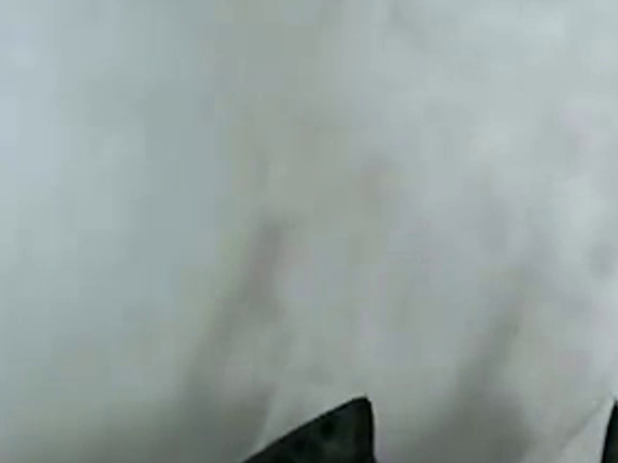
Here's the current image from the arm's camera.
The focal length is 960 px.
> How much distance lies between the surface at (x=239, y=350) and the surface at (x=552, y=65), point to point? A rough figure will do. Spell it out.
Sixty-seven millimetres
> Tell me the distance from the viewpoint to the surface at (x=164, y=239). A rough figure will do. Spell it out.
One hundred forty-three millimetres
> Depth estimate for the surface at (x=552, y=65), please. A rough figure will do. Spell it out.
One hundred fifty-four millimetres
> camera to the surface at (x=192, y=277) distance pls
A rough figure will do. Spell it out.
One hundred forty-one millimetres
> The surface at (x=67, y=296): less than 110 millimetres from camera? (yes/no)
No
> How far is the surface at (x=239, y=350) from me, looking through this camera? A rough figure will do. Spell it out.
One hundred thirty-eight millimetres
